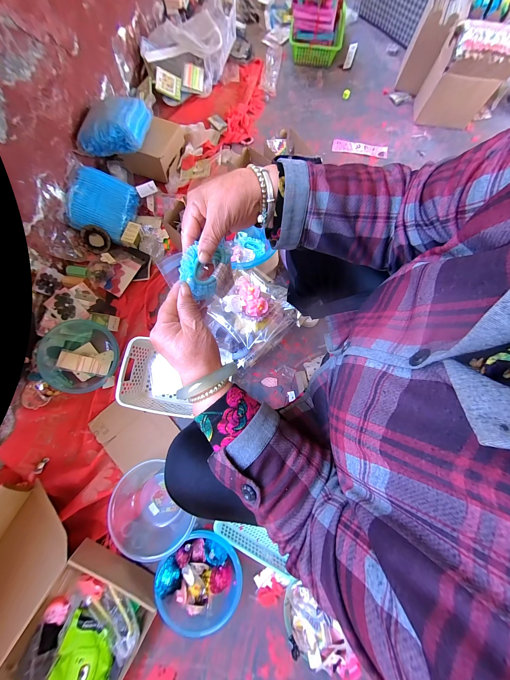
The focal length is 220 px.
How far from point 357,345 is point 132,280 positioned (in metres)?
0.84

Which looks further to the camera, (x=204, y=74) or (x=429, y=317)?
(x=204, y=74)

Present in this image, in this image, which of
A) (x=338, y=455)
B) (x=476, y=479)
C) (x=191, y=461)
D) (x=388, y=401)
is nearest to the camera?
(x=476, y=479)

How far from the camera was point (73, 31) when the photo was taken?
70.7cm

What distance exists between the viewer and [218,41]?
949 mm

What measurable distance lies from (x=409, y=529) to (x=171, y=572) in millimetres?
718

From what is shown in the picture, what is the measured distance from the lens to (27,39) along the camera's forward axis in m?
0.59

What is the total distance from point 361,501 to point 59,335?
0.92 meters

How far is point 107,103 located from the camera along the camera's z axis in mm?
738

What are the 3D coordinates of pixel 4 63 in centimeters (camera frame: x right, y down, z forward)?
(-64.1, -70.8, 55.8)

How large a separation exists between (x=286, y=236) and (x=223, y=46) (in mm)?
1352

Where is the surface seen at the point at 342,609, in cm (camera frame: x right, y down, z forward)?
(6.7, 20.6, 16.7)

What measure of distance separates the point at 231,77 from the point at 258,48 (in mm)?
232

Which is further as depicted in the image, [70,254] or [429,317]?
[70,254]

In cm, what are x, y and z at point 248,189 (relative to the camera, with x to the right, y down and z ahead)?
(-0.7, -16.5, 23.9)

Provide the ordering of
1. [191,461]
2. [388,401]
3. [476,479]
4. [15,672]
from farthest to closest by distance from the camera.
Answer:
[15,672] > [191,461] > [388,401] > [476,479]

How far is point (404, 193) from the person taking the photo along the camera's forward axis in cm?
26.3

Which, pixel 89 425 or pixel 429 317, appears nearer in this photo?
pixel 429 317

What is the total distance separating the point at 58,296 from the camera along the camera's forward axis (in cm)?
71.9

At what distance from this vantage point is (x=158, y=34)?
0.95m

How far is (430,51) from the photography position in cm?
90.3

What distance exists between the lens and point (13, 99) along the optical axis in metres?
0.58

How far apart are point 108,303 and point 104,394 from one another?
1.039ft
